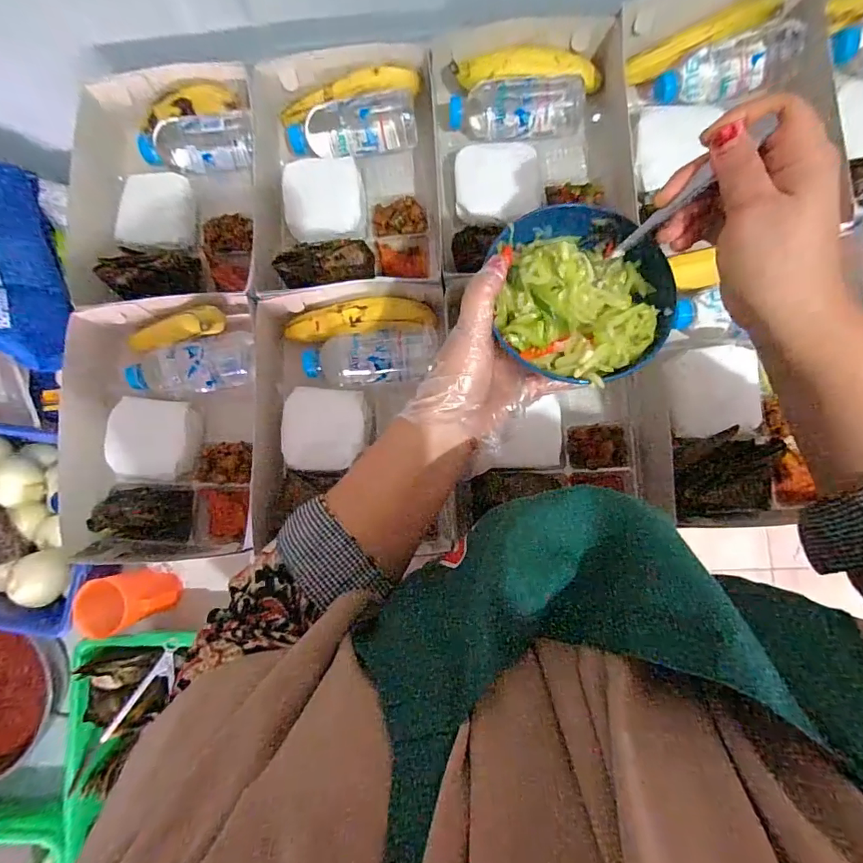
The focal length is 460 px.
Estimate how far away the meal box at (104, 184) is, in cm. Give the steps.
Endpoints: (113, 76), (111, 300)
Actual span ≈ 27.4 cm
Span in the image = √((113 - 111)² + (300 - 76)²) = 224 px
Distance = focal length × actual span / span in the image = 460 × 27.4 / 224 = 56.3 cm
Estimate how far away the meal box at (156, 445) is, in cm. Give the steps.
Endpoints: (156, 298), (156, 562)
Actual span ≈ 29.8 cm
Span in the image = 562 - 298 = 264 px
Distance = focal length × actual span / span in the image = 460 × 29.8 / 264 = 51.9 cm
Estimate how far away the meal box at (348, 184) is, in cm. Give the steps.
Endpoints: (348, 49), (348, 280)
Actual span ≈ 27.0 cm
Span in the image = 280 - 49 = 231 px
Distance = focal length × actual span / span in the image = 460 × 27.0 / 231 = 53.8 cm
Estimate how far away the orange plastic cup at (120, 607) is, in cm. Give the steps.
Endpoints: (71, 618), (182, 583)
Actual span ≈ 18.1 cm
Span in the image = √((182 - 71)² + (618 - 583)²) = 116 px
Distance = focal length × actual span / span in the image = 460 × 18.1 / 116 = 71.8 cm
